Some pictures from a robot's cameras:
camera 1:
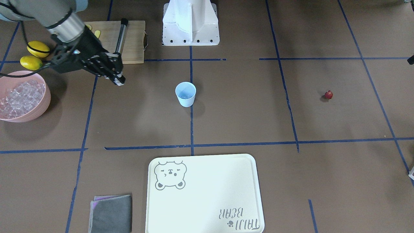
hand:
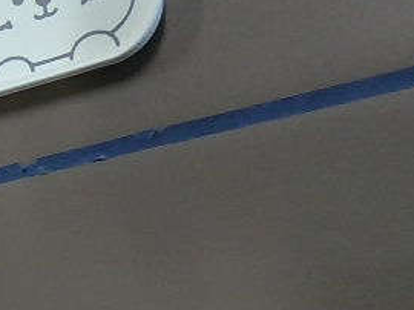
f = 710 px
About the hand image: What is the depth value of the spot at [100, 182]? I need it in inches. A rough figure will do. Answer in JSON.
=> {"answer_in": 15}
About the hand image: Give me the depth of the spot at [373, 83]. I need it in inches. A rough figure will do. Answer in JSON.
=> {"answer_in": 14}
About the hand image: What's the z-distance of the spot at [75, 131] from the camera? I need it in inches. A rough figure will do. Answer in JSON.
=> {"answer_in": 15}
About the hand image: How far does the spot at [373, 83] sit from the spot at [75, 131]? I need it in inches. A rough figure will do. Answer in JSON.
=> {"answer_in": 6}
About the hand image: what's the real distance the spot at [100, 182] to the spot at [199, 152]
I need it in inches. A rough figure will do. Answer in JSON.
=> {"answer_in": 2}
